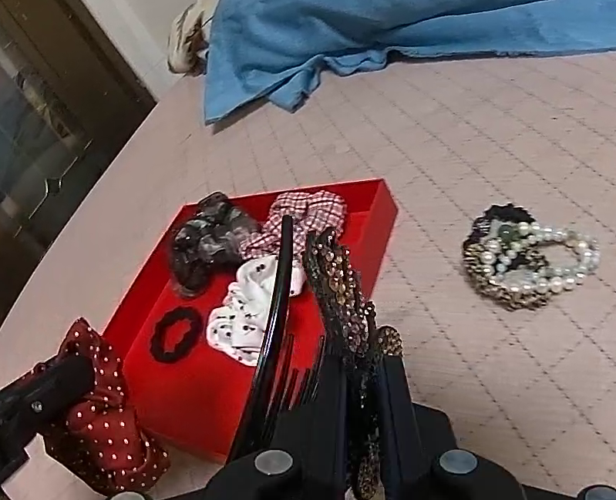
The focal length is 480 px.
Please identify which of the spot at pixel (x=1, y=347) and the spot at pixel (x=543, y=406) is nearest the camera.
Closer: the spot at pixel (x=543, y=406)
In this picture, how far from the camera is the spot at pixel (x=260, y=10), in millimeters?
About 645 mm from the camera.
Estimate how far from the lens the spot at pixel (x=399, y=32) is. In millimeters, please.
It's roughly 568 mm from the lens.
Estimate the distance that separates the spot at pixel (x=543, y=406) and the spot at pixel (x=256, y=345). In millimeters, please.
Approximately 189 mm.
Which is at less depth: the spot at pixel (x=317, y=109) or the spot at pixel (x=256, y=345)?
The spot at pixel (x=256, y=345) is nearer.
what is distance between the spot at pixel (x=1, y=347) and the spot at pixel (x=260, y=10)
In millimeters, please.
Estimated: 663 mm.
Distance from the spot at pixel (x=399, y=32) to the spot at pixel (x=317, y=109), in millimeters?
I'd say 151 mm.
